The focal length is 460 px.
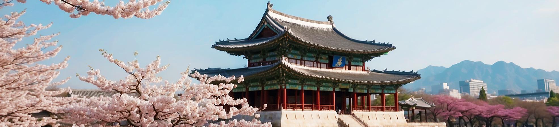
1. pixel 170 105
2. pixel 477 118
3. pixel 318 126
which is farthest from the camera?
pixel 477 118

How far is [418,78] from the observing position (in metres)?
37.6

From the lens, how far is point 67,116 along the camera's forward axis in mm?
14742

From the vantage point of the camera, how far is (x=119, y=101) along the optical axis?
41.2 ft

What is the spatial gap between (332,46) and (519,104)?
185 feet

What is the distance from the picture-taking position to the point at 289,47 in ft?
109

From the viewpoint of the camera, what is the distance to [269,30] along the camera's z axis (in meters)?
37.4

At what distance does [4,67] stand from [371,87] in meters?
28.1

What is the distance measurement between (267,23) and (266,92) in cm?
707

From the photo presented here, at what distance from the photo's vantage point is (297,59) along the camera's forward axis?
34.2m

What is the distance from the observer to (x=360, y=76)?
36625mm

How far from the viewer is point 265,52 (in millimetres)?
34688

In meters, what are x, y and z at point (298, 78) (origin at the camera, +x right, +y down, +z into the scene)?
(1.36, 1.05, 31.88)

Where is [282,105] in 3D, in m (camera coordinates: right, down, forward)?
(0.18, 2.83, 30.53)

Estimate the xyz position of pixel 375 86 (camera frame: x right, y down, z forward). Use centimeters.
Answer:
(782, 192, 3731)

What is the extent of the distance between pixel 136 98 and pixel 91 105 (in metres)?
4.41

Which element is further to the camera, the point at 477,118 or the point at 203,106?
the point at 477,118

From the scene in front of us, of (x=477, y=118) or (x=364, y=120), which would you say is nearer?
(x=364, y=120)

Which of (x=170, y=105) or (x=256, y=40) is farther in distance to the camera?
(x=256, y=40)

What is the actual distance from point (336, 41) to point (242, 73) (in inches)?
388

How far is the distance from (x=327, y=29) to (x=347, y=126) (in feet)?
48.5

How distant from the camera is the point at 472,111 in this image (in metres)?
63.8

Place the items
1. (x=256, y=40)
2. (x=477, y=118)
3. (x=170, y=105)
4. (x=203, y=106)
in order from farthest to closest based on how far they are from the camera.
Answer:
(x=477, y=118) > (x=256, y=40) > (x=203, y=106) > (x=170, y=105)
